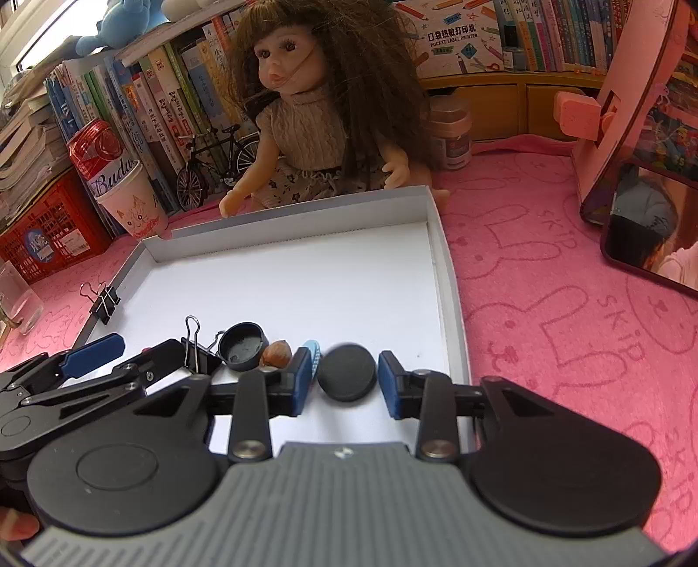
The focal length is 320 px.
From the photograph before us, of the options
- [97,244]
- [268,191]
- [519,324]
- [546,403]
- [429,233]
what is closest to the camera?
[546,403]

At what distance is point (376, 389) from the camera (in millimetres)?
168

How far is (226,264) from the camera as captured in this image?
28.3cm

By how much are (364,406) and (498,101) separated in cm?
34.6

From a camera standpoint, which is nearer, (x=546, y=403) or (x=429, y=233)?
(x=546, y=403)

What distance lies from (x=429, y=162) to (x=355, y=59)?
119 millimetres

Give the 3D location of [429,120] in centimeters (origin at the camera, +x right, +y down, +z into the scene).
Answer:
(8.2, -15.1, 27.9)

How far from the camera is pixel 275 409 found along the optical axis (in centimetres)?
9.6

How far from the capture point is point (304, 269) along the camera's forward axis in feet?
0.824

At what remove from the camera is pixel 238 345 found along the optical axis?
0.203 metres

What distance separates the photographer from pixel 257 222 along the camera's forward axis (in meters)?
0.276

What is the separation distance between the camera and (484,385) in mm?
83

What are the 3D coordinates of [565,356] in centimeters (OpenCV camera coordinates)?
(12.6, 4.5, 15.1)

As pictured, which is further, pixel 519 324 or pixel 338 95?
pixel 338 95

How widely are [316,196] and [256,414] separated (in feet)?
0.896

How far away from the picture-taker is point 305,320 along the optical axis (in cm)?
21.5

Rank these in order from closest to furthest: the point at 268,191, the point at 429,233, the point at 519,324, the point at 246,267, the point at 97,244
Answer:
1. the point at 519,324
2. the point at 429,233
3. the point at 246,267
4. the point at 268,191
5. the point at 97,244

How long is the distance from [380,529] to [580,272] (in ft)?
0.735

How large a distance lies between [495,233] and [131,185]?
39.5cm

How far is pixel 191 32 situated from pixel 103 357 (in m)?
0.372

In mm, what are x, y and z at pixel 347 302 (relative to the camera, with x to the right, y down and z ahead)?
(2, 17, 217)

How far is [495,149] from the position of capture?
1.072 feet

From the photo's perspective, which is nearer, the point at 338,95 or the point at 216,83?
the point at 338,95
